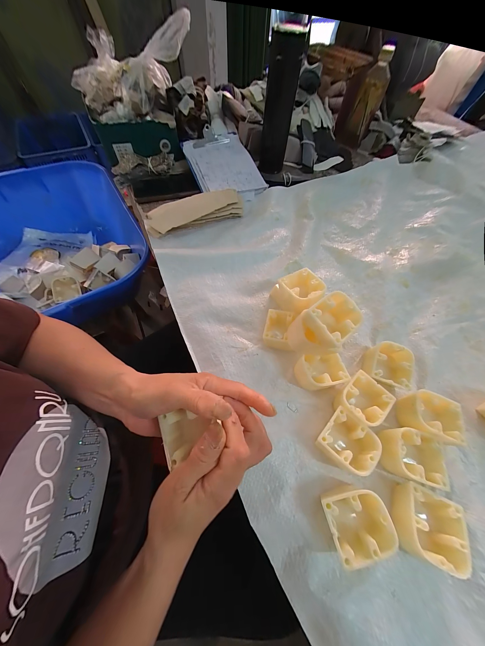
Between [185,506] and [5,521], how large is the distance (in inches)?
4.68

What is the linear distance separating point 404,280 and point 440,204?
31.4 cm

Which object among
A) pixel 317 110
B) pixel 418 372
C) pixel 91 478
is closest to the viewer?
pixel 91 478

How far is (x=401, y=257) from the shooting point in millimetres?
409

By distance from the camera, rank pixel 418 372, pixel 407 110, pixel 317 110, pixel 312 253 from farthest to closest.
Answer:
pixel 407 110 > pixel 317 110 > pixel 312 253 > pixel 418 372

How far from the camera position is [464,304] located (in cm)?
37.1

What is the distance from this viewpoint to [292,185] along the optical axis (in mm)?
517

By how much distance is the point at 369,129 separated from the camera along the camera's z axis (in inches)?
24.66

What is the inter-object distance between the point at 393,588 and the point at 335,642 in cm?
6.9

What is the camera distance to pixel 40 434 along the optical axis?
175 mm

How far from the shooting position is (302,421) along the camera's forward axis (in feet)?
0.862

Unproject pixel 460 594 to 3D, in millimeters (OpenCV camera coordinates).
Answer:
(203, 254, 195)

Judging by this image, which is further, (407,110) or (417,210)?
(407,110)

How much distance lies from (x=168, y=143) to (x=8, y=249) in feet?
2.157

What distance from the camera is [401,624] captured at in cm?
18.3

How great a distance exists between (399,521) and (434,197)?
0.674 meters

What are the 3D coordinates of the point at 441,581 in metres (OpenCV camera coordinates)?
(0.191, 0.248, 0.200)

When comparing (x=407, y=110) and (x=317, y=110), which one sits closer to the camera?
(x=317, y=110)

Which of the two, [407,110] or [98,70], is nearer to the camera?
[98,70]

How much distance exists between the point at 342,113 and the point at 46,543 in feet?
3.492

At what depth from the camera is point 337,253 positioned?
0.417 metres

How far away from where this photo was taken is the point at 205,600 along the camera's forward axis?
0.327 metres

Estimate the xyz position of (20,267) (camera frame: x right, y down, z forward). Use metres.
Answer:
(-0.678, -0.168, 0.637)
